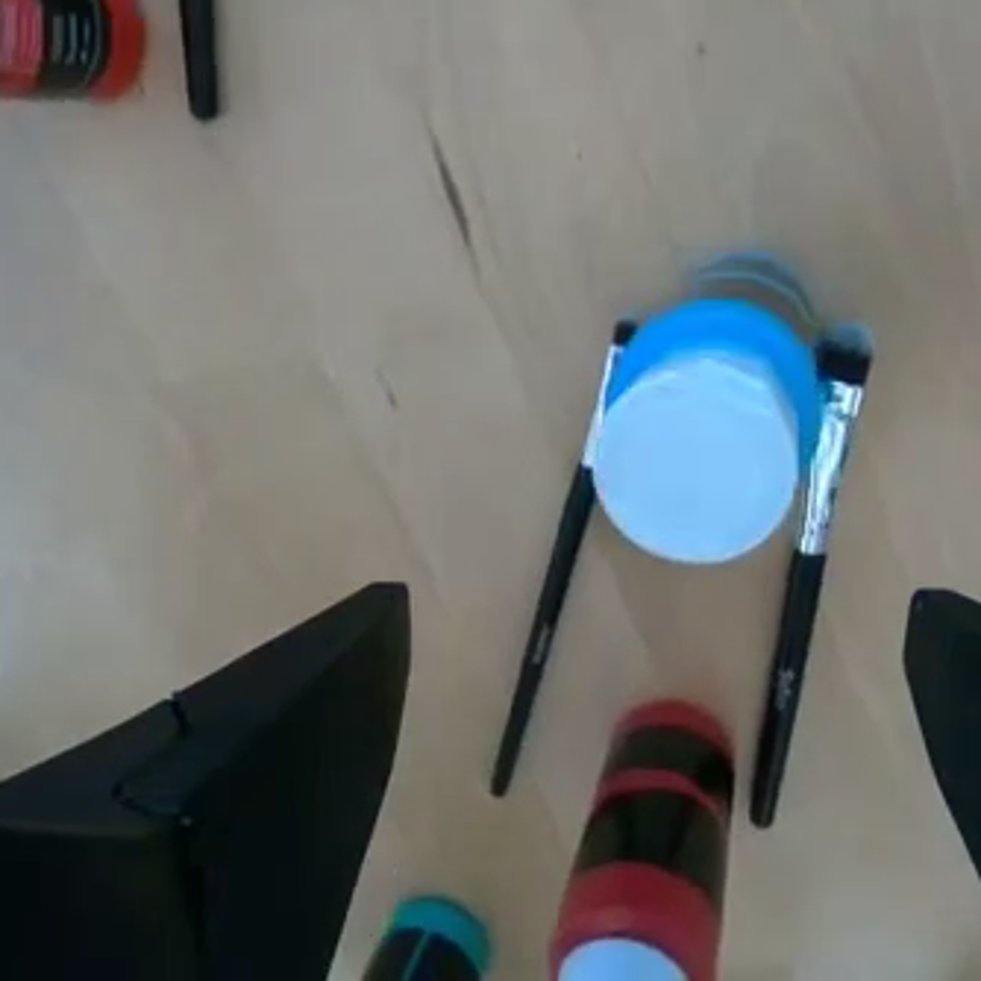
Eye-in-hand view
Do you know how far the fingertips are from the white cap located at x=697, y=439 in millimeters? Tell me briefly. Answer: roughly 27 mm
